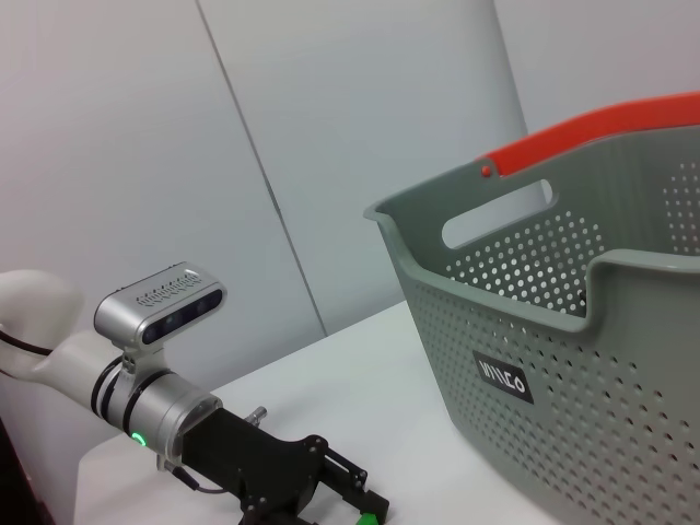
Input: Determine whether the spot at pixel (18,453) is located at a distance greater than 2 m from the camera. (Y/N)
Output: N
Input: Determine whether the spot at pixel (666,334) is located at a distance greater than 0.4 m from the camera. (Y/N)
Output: N
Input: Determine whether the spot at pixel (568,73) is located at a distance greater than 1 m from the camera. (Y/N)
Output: N
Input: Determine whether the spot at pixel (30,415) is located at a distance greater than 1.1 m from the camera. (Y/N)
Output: N
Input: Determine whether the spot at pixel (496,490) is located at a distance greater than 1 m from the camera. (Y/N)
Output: N
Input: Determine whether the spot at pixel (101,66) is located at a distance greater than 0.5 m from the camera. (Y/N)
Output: Y
